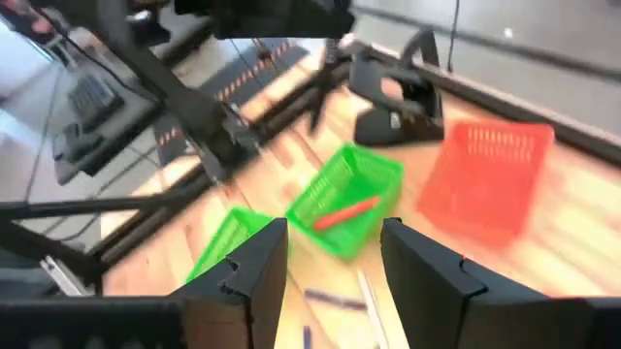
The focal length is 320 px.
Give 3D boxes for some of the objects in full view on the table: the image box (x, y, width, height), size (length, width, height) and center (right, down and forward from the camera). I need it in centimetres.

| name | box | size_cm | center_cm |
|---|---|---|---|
| red plastic basket | [417, 123, 137, 121] | [15.4, 10.9, 5.4] | [21.5, 1.1, 39.4] |

